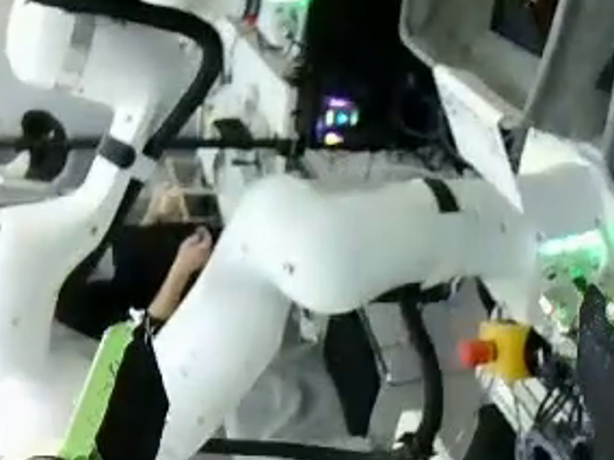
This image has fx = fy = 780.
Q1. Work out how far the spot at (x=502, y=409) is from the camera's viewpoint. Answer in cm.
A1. 102.1

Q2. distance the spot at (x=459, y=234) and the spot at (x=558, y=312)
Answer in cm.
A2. 15.8

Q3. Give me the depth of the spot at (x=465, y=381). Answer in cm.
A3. 113.4

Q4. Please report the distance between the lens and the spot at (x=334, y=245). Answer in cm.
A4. 73.7

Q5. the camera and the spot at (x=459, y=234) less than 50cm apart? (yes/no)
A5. No.

